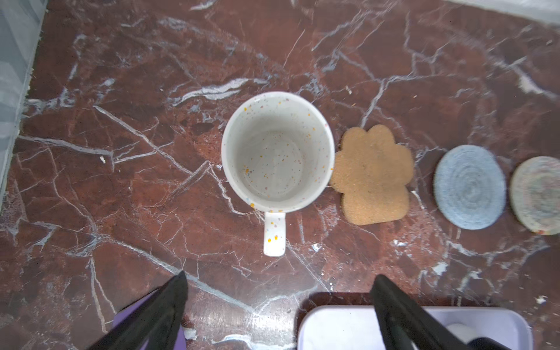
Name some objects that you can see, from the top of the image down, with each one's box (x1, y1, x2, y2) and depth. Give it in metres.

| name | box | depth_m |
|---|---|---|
| white speckled mug | [221, 92, 335, 257] | 0.245 |
| brown flower-shaped coaster | [330, 125, 413, 225] | 0.260 |
| blue round coaster | [433, 145, 506, 230] | 0.271 |
| white tray | [298, 306, 533, 350] | 0.244 |

